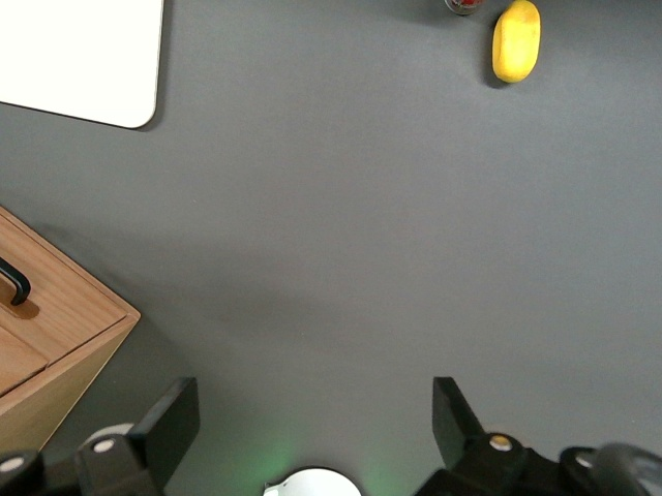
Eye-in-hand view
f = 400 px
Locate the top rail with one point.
Not in the image.
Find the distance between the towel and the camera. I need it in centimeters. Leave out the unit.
Not found.
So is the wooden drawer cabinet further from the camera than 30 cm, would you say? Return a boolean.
True
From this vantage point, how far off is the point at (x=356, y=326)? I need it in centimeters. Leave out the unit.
57.9
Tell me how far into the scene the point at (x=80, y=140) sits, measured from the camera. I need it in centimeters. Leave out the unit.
53.4
